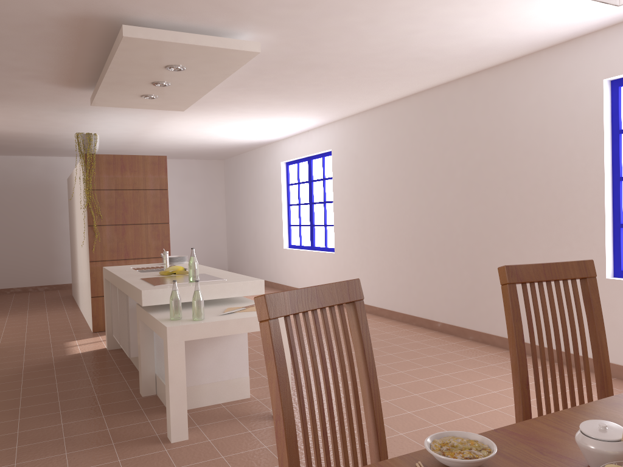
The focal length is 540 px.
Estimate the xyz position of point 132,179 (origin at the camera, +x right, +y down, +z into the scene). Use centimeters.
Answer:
(-206, -63, 622)

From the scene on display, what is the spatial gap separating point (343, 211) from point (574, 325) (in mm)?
5577

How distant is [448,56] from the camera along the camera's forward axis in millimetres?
4417

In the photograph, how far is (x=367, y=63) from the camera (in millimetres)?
4538

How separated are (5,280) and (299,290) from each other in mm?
10161

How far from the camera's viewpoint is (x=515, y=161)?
15.1 ft

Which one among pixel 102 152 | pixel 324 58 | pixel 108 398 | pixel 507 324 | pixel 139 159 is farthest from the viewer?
pixel 102 152

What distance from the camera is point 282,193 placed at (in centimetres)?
896

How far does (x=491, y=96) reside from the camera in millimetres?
4806

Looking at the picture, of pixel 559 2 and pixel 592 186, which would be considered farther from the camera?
pixel 592 186

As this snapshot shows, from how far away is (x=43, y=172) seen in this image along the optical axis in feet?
32.9

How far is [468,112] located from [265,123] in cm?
302

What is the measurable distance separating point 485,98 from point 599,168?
132cm

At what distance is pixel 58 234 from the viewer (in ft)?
33.3

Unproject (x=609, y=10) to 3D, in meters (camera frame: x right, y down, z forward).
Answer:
(1.93, -1.44, 3.49)

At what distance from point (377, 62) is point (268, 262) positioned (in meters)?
5.58

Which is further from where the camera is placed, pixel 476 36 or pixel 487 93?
pixel 487 93

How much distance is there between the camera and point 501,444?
112cm

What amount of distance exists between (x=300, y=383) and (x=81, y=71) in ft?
13.7

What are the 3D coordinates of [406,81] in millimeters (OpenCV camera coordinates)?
(915, -1465, 5185)

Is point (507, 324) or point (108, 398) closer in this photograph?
point (507, 324)

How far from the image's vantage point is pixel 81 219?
684 centimetres

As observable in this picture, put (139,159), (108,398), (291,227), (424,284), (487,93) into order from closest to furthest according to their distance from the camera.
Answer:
(108,398) → (487,93) → (424,284) → (139,159) → (291,227)
